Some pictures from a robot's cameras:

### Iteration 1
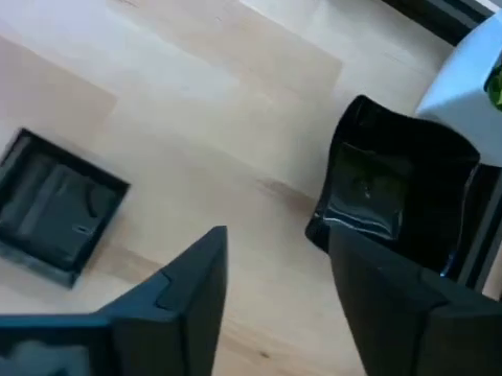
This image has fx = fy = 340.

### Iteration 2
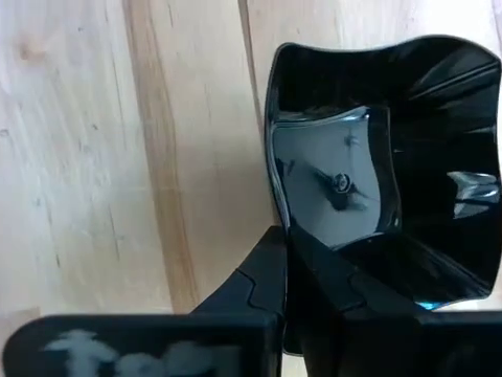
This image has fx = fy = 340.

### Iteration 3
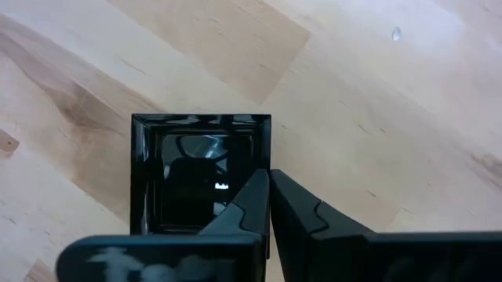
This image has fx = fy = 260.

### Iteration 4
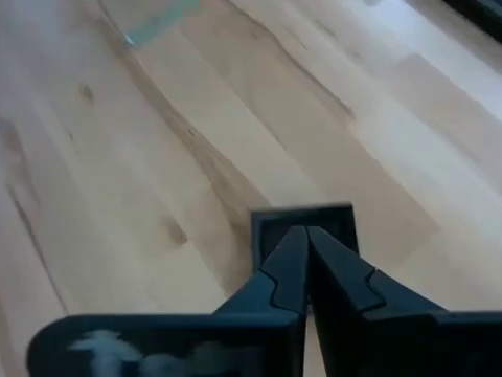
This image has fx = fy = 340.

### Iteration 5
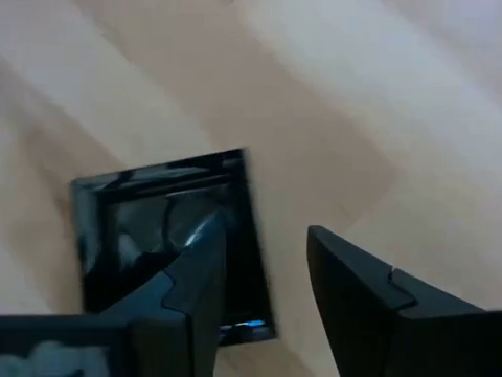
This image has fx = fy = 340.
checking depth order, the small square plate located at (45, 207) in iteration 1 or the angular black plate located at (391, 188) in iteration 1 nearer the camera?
The small square plate
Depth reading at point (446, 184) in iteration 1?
20.0 centimeters
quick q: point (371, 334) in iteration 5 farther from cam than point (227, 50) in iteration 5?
No
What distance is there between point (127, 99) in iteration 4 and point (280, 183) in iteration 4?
14.2 centimeters
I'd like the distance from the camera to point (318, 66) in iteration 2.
12.0 centimeters
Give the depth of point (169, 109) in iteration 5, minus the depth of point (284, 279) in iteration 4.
6.8 centimeters
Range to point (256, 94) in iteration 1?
20.8 centimeters
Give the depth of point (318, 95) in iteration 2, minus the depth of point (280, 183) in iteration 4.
-10.2 centimeters
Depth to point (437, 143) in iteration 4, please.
22.3 centimeters
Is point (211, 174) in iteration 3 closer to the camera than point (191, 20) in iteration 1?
Yes
